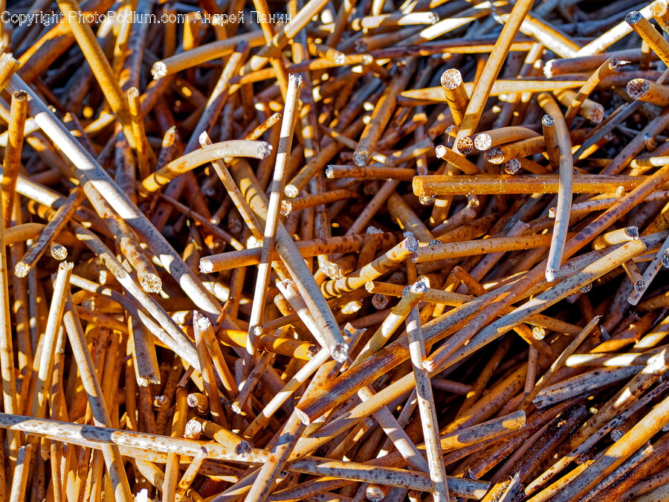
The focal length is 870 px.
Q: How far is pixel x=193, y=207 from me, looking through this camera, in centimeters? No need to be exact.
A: roughly 46 cm
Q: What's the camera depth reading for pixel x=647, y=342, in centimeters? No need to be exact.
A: roughly 39 cm
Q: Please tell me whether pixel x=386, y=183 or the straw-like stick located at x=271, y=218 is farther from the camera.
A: pixel x=386, y=183
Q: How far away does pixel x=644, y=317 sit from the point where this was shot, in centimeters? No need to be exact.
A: roughly 41 cm
